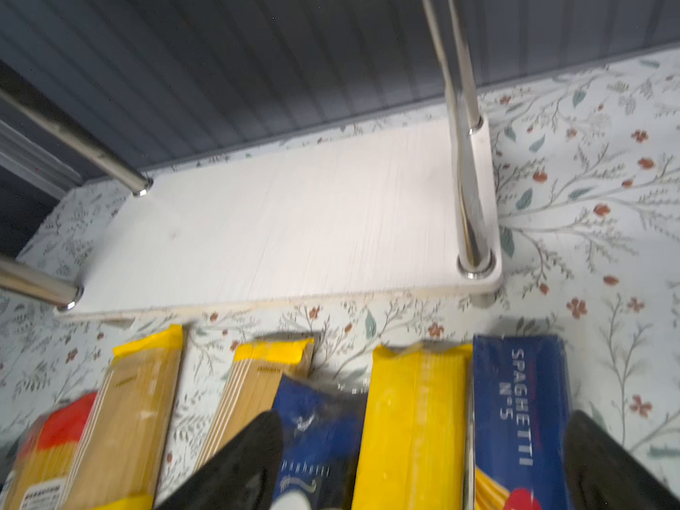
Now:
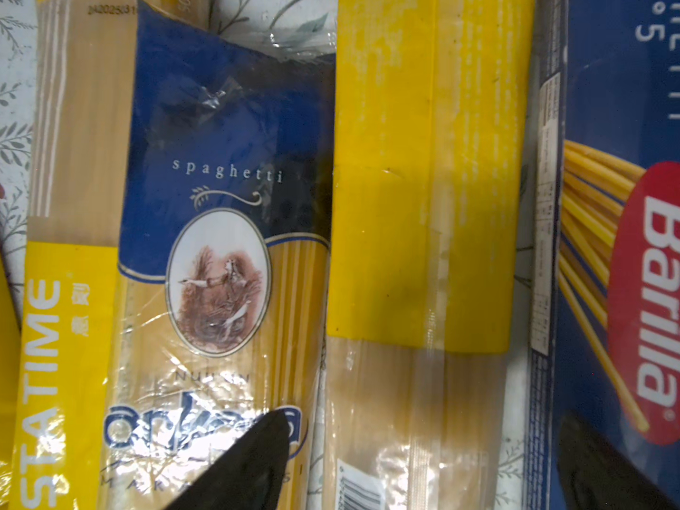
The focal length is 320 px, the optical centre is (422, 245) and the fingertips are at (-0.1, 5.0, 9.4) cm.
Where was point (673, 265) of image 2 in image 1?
out of view
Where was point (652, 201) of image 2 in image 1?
out of view
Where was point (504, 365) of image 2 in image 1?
out of view
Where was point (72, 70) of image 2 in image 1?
[240, 398]
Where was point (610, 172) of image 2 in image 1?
[494, 493]
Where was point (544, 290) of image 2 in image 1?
out of view
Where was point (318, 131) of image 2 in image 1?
[352, 441]
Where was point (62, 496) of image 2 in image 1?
out of view
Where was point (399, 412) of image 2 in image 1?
out of view
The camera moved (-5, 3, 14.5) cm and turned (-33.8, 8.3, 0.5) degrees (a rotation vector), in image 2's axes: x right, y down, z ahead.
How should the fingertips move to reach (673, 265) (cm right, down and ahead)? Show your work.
In image 1: out of view, so can't triangulate
Estimated depth ≈ 10.2 cm
Right of the camera = (x - centre x) × depth / focal length = (673 - 422) × 10.2 / 320 = 8.0 cm
Down from the camera = (y - centre y) × depth / focal length = (265 - 245) × 10.2 / 320 = 0.6 cm
From the fingertips = (right, down, depth) - fingertips = (8.0, 0.6, 10.2) - (-0.1, 5.0, 9.4) = (8.1, -4.4, 0.8) cm
Would the fingertips close on that exact spot? no
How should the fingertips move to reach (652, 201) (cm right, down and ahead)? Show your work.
In image 1: out of view, so can't triangulate
Estimated depth ≈ 10.2 cm
Right of the camera = (x - centre x) × depth / focal length = (652 - 422) × 10.2 / 320 = 7.3 cm
Down from the camera = (y - centre y) × depth / focal length = (201 - 245) × 10.2 / 320 = -1.4 cm
From the fingertips = (right, down, depth) - fingertips = (7.3, -1.4, 10.2) - (-0.1, 5.0, 9.4) = (7.4, -6.4, 0.8) cm
Would the fingertips close on that exact spot? no
